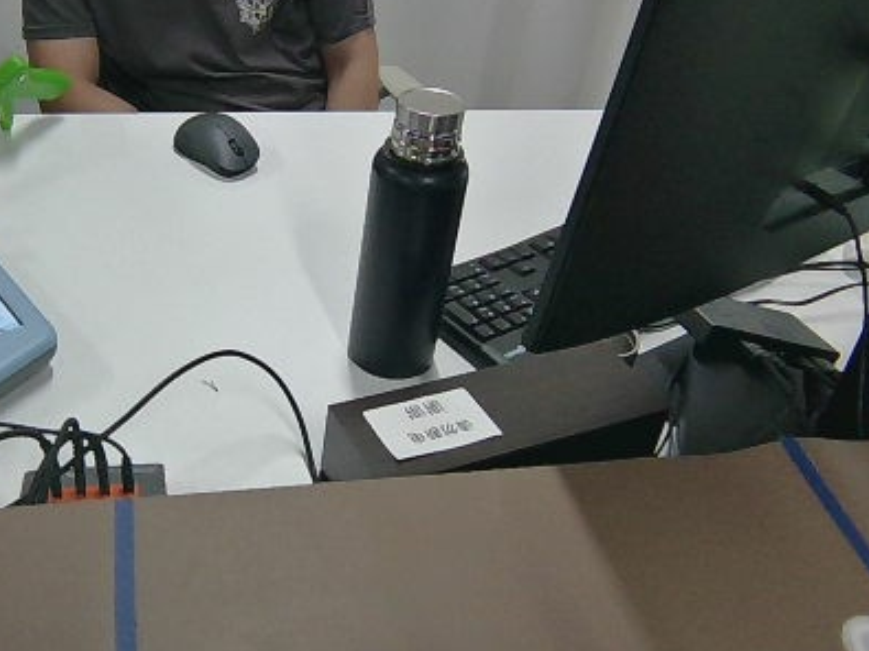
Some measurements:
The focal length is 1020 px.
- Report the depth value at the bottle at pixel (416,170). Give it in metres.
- It's 0.710 m away.
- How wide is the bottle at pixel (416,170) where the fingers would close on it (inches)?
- Maybe 2.6 in.
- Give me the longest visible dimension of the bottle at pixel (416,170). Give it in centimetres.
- 22.8 cm end to end.
